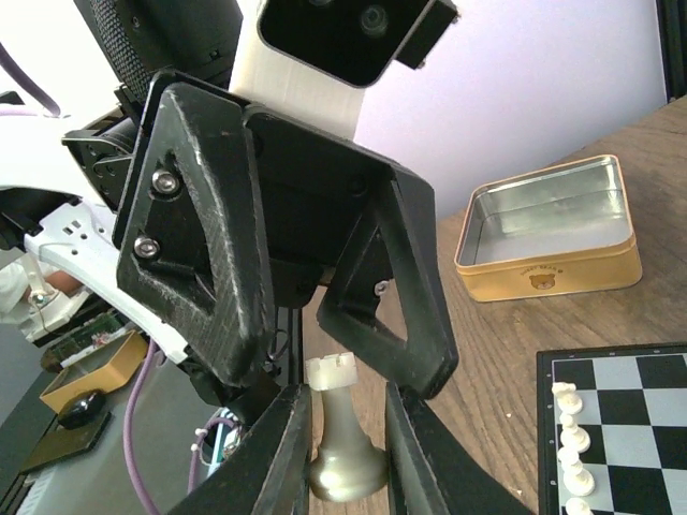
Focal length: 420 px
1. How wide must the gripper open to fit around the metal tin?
208 mm
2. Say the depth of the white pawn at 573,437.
313 mm
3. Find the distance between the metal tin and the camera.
557 mm
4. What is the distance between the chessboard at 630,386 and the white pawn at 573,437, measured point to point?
67 mm
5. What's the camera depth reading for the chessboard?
330 mm
